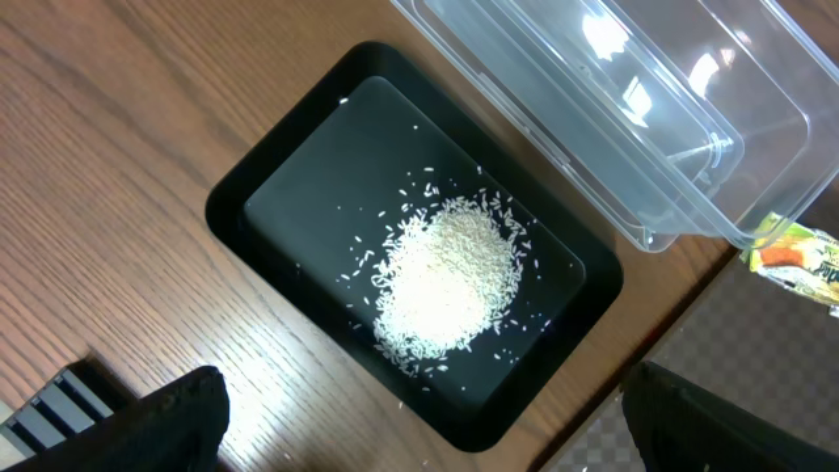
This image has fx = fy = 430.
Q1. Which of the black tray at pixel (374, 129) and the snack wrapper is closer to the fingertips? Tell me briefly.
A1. The black tray is nearer.

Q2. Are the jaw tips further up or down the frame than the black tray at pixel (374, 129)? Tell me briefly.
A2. The jaw tips are further down in the frame.

